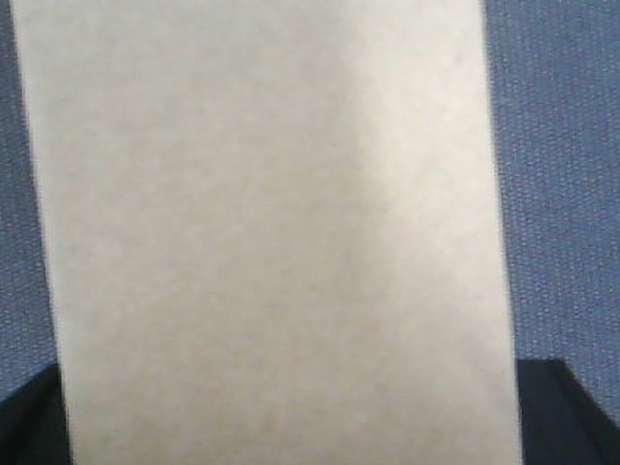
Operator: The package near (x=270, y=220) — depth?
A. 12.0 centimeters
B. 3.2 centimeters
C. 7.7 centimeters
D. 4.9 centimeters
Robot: C
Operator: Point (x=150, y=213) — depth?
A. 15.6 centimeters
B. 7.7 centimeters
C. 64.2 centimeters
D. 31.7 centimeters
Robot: B
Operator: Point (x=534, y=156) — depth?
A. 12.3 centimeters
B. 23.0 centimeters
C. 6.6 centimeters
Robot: B
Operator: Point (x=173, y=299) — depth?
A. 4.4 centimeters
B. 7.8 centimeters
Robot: B
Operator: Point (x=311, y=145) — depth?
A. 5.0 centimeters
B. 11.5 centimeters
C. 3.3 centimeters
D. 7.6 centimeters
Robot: D
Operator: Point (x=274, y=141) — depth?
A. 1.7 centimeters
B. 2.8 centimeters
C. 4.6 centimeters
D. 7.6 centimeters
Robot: D
